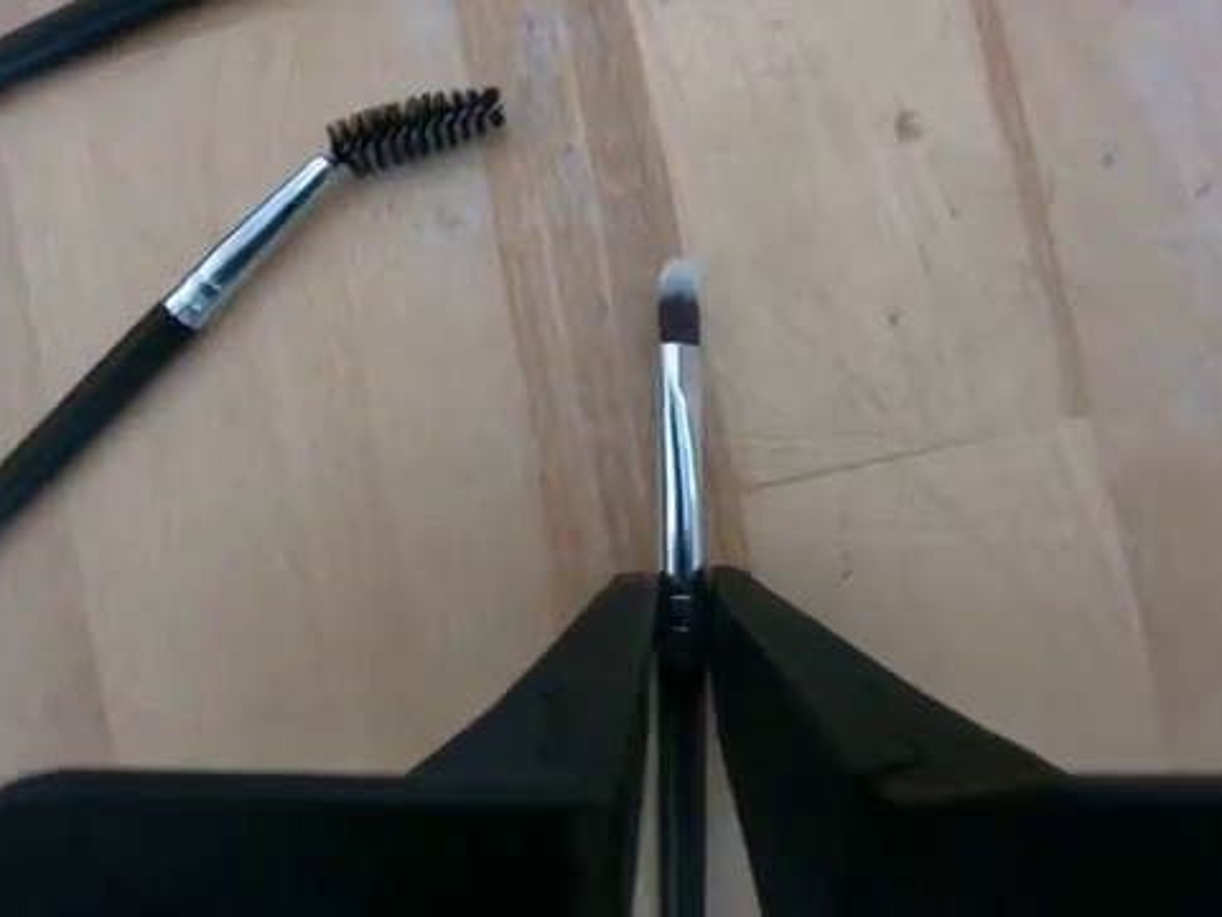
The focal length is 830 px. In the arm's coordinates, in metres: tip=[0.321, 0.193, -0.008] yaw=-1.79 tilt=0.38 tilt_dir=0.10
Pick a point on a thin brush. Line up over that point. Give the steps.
Thin brush: at (673, 434)
Where the gripper would land: (669, 601)
Offset right in the image ≈ 0.000 m
Offset up in the image ≈ 0.023 m
Image right, in the arm's axes = (cos(yaw), sin(yaw)) = (cos(-1.79), sin(-1.79)) = (-0.217, -0.976)
Image up, in the arm's axes = (-sin(yaw), cos(yaw)) = (0.976, -0.217)
Move = offset right × image right + offset up × image up = 0.000 × (-0.217, -0.976) + 0.023 × (0.976, -0.217) = (0.022, -0.005) m
Goal = tip + move = (0.321, 0.193) + (0.022, -0.005) = (0.343, 0.188) m
Length of the move = √(0.022² + (-0.005)²) = 0.023 m
Lined up before moving (within 0.02 m)? 0.023 ≥ 0.02, so no
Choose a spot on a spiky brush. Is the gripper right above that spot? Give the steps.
Spiky brush: at (156, 345)
Where the gripper would land: (669, 601)
Offset right in the image ≈ -0.070 m
Offset up in the image ≈ 0.034 m
Image right, in the arm's axes = (cos(yaw), sin(yaw)) = (cos(-1.79), sin(-1.79)) = (-0.217, -0.976)
Image up, in the arm's axes = (-sin(yaw), cos(yaw)) = (0.976, -0.217)
Move = offset right × image right + offset up × image up = -0.070 × (-0.217, -0.976) + 0.034 × (0.976, -0.217) = (0.048, 0.061) m
Goal = tip + move = (0.321, 0.193) + (0.048, 0.061) = (0.369, 0.254) m
Length of the move = √(0.048² + 0.061²) = 0.078 m
Lined up (within 0.02 m)? 0.078 ≥ 0.02, so no
